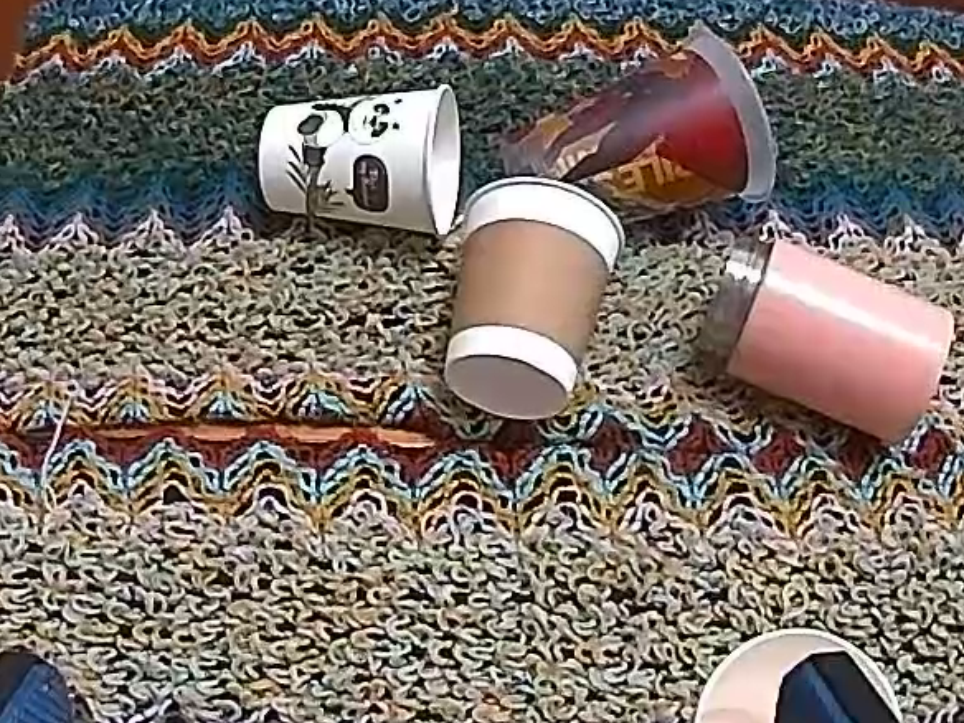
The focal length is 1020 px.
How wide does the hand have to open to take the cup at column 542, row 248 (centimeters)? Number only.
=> 5.9
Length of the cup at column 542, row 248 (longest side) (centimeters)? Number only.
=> 10.1
